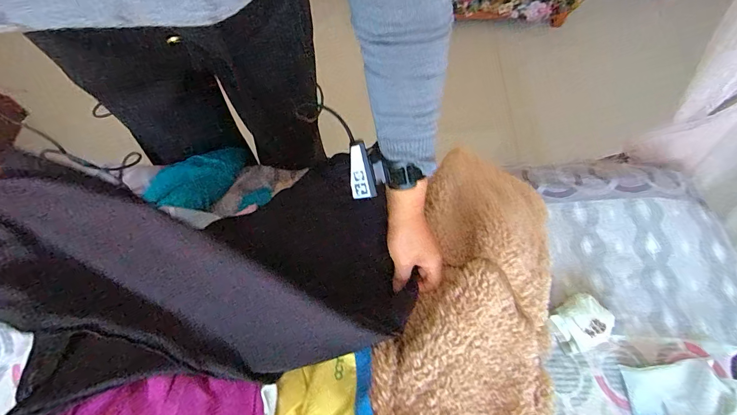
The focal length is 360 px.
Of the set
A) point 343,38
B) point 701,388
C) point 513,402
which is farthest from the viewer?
point 343,38

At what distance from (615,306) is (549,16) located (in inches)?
54.23

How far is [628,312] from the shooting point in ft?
1.923

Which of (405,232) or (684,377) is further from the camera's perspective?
(684,377)

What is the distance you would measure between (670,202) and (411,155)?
523 millimetres

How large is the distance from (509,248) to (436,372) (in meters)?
0.176

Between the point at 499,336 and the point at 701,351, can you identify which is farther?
the point at 701,351

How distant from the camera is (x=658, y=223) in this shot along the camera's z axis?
2.014 feet

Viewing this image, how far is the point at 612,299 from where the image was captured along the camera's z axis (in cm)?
59.7

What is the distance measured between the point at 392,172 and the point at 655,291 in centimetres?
50.1

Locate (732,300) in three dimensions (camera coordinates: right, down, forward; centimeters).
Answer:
(56.9, 14.6, 56.8)

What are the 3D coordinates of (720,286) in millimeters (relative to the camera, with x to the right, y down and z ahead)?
(557, 125, 575)

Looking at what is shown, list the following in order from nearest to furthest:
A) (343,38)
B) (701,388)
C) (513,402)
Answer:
(513,402), (701,388), (343,38)

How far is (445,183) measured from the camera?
0.574 m

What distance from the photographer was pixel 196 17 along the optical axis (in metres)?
0.220

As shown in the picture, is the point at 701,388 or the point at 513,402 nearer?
the point at 513,402

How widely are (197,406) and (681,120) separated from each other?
95.3cm

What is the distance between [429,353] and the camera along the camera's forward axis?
1.341ft

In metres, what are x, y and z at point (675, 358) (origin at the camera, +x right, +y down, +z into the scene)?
(0.464, 0.228, 0.550)

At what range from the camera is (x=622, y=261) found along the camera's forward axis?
24.02 inches

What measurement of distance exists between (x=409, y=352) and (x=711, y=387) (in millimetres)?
470

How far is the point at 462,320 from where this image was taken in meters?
0.420

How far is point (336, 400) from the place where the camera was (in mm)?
398
